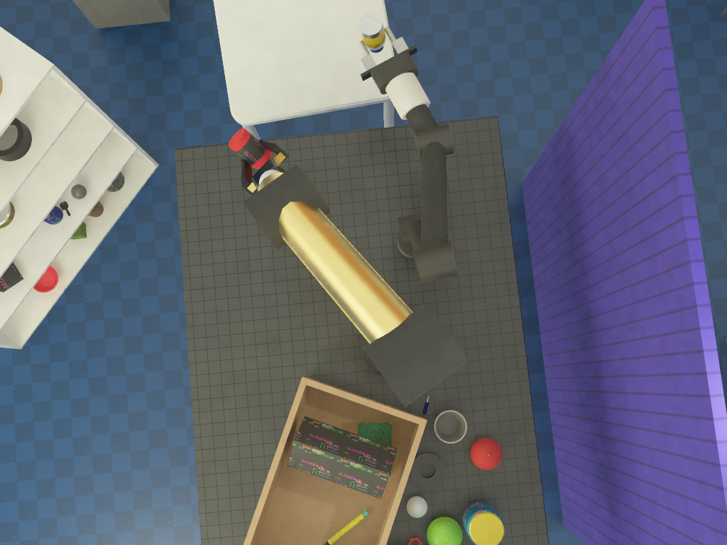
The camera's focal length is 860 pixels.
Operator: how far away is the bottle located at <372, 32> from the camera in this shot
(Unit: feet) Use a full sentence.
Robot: The estimated depth of the bottle located at <372, 32> from the camera is 5.2 feet.
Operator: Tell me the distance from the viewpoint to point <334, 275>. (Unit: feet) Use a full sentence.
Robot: From the lens, point <334, 275> is about 4.2 feet away.
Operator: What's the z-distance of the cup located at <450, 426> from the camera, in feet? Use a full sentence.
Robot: The cup located at <450, 426> has a depth from the camera of 5.9 feet.
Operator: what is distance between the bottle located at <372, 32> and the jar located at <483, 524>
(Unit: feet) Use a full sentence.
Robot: A straight line from the bottle located at <372, 32> to the jar located at <483, 524> would be 3.1 feet long.
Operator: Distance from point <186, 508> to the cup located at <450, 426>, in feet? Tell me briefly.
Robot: Straight-line distance, the cup located at <450, 426> to point <186, 508>: 3.6 feet.
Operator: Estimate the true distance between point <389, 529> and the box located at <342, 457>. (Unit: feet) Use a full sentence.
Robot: Measured in 3D, the distance from point <389, 529> to the box located at <342, 457> is 0.5 feet.
